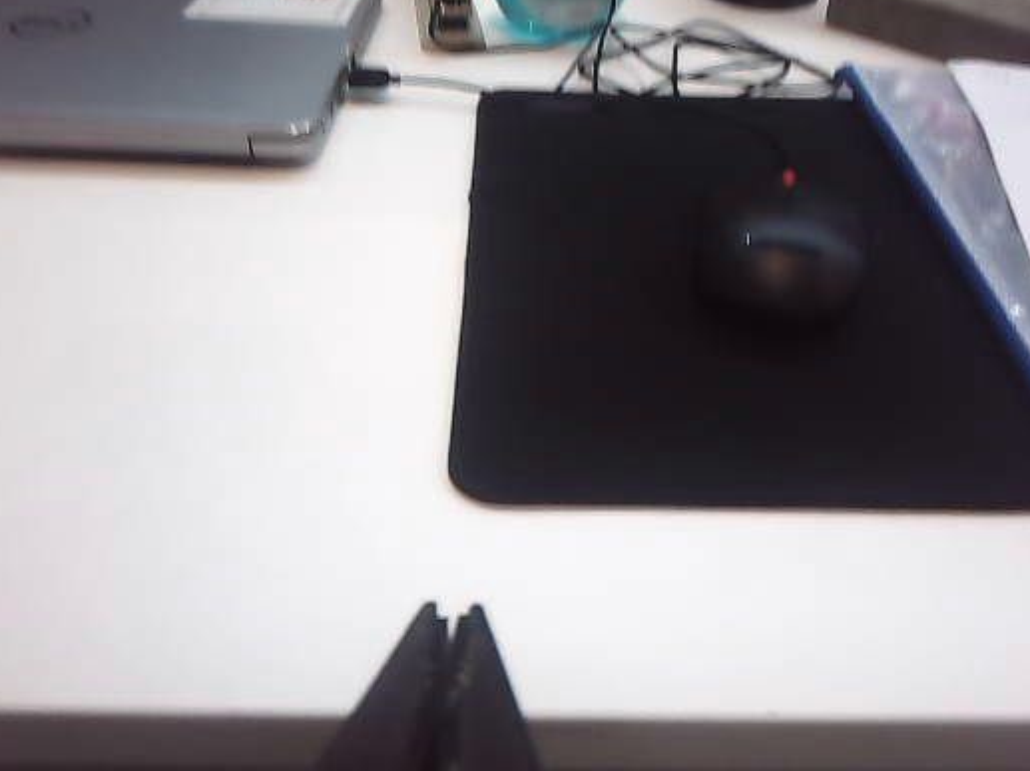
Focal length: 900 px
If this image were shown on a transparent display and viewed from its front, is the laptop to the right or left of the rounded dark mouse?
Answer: left
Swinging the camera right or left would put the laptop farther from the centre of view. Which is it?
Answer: right
